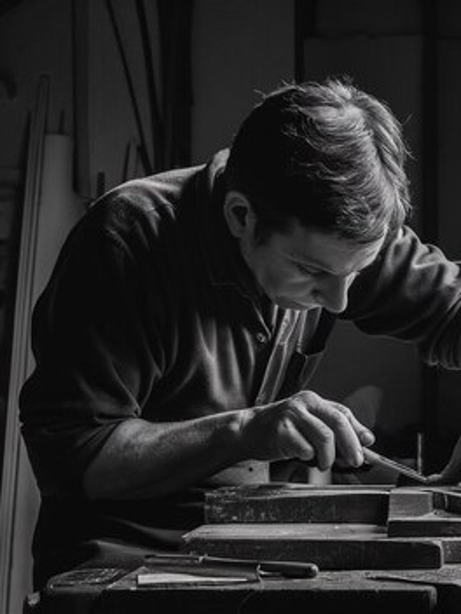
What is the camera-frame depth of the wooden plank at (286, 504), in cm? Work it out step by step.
Edges: (204, 504), (389, 505)
Real size across the view ≈ 27.3 cm
Apparent size = √((389 - 204)² + (505 - 504)²) = 185 px
Focal length ≈ 1210 px
Depth = focal length × real size / apparent size = 1210 × 27.3 / 185 = 178.6 cm
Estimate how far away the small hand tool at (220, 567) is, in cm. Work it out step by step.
Edges: (144, 562), (318, 570)
Real size across the view ≈ 20.5 cm
Apparent size = √((318 - 144)² + (570 - 562)²) = 174 px
Depth = focal length × real size / apparent size = 1210 × 20.5 / 174 = 142.6 cm
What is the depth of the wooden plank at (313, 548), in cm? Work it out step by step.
Edges: (181, 546), (443, 546)
Real size across the view ≈ 32.6 cm
Apparent size = 443 - 181 = 262 px
Depth = focal length × real size / apparent size = 1210 × 32.6 / 262 = 150.6 cm
